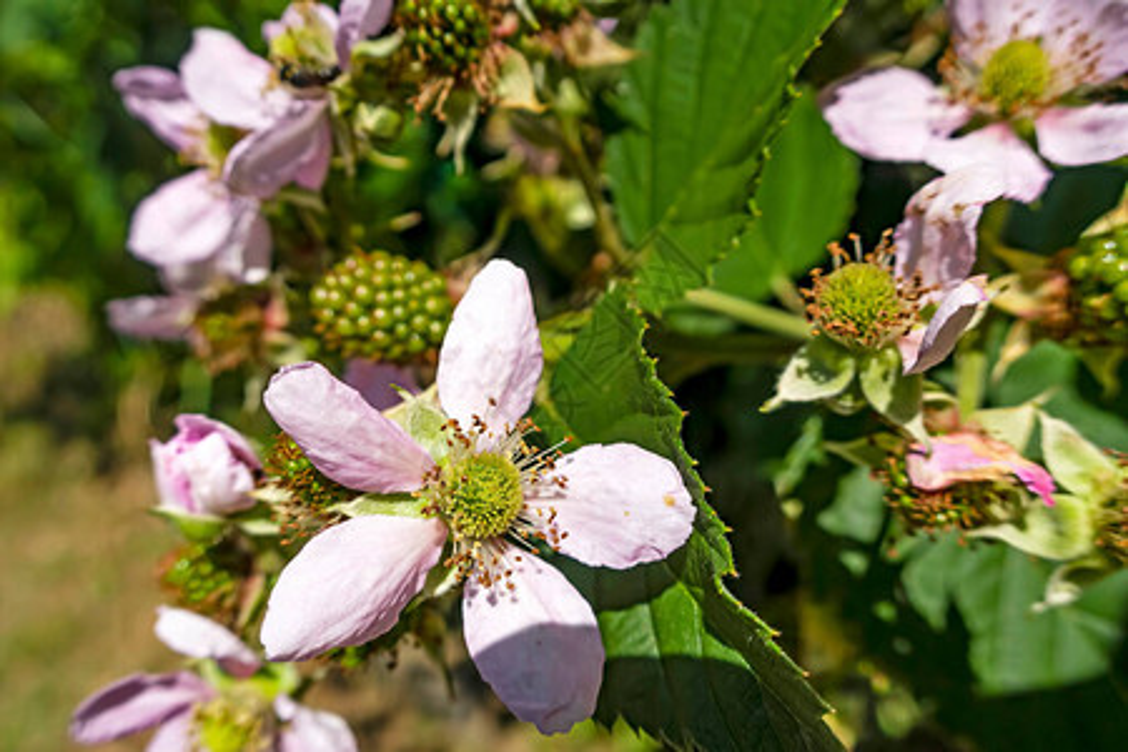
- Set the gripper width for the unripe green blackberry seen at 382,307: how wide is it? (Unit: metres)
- 0.012 m
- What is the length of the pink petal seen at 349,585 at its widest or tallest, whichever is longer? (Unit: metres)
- 0.016 m
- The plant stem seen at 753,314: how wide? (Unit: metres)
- 0.002 m
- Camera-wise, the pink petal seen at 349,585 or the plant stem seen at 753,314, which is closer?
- The pink petal
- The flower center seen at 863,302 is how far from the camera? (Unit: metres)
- 0.102 m
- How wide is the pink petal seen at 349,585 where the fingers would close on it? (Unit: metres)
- 0.009 m
